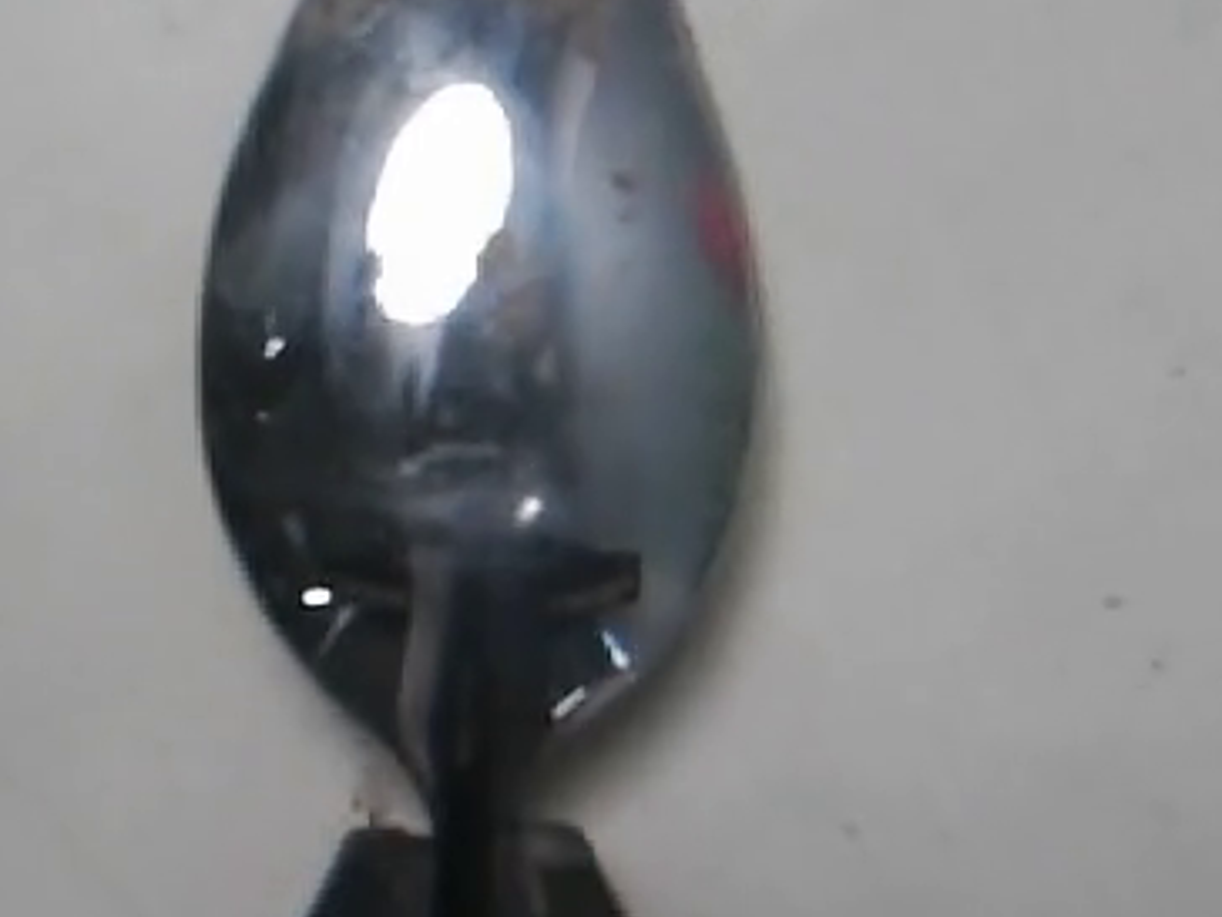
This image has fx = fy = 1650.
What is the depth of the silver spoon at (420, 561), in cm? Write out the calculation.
True size ≈ 3.3 cm
Opposite edges: (228, 532), (696, 604)
Size in pixels = sqrt((696 - 228)^2 + (604 - 532)^2) = 474 px
Depth = focal length * true size / size in pixels = 1650 * 3.3 / 474 = 11.5 cm
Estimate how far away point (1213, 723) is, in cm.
12.4
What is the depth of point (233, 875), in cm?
12.8
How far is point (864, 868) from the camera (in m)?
0.126
